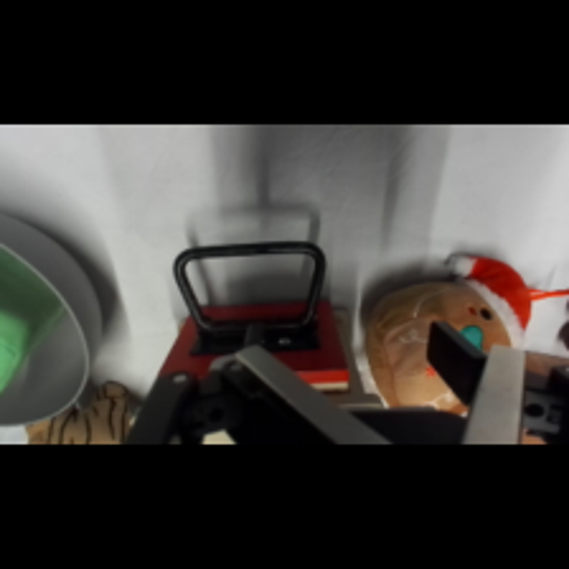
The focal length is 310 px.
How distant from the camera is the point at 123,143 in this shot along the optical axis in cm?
21.3

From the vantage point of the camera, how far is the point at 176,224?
24.1 cm

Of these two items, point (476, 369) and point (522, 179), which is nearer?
point (476, 369)

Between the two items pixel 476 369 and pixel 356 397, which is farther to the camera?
pixel 356 397

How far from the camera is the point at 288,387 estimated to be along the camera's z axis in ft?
0.291

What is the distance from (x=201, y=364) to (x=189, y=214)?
0.115m

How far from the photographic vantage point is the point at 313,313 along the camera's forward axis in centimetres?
21.6

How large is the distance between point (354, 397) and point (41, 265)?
21.4 centimetres

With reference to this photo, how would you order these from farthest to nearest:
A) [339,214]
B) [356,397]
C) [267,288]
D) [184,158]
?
1. [267,288]
2. [339,214]
3. [184,158]
4. [356,397]

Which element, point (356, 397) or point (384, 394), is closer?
point (356, 397)

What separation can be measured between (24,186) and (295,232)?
203 millimetres

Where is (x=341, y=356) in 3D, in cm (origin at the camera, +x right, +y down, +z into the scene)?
(3.6, 4.4, 19.7)

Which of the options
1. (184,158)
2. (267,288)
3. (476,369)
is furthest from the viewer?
(267,288)

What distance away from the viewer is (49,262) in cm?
20.4

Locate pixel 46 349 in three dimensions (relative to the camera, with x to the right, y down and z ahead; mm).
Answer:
(-220, 56, 283)

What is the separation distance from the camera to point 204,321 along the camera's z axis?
22.0 cm

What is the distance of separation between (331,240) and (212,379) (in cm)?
17.1

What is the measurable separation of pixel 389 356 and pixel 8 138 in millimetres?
308

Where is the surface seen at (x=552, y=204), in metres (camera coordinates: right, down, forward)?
(0.208, -0.066, 0.240)

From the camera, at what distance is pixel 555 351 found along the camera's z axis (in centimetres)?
30.7

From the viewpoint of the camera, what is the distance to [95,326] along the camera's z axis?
23.4cm

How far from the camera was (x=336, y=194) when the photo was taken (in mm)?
233

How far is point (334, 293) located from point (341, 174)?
3.91 inches
